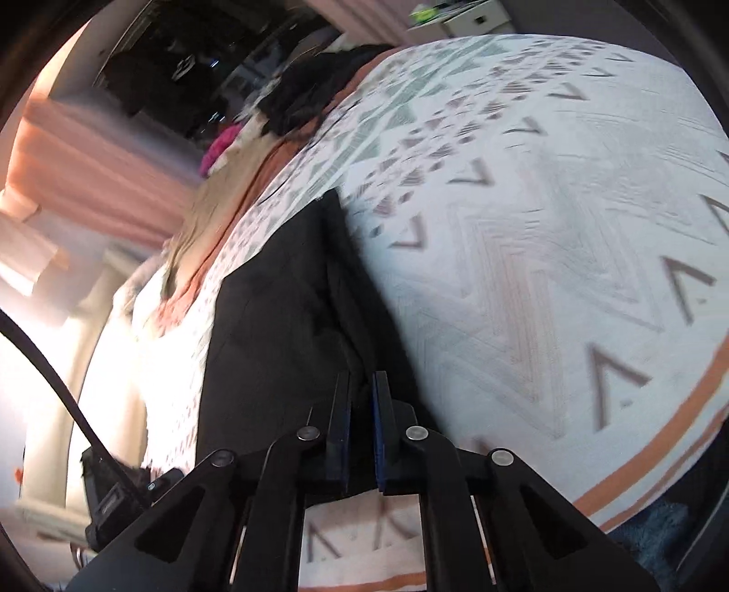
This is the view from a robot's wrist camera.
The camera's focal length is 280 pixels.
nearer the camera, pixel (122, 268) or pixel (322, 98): pixel (322, 98)
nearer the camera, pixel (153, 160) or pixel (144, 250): pixel (153, 160)
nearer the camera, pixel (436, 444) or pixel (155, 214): pixel (436, 444)
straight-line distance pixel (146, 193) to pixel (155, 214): 0.16 meters
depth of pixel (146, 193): 1.27 meters
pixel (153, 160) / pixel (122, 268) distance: 0.78 meters
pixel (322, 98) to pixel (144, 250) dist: 1.59 meters
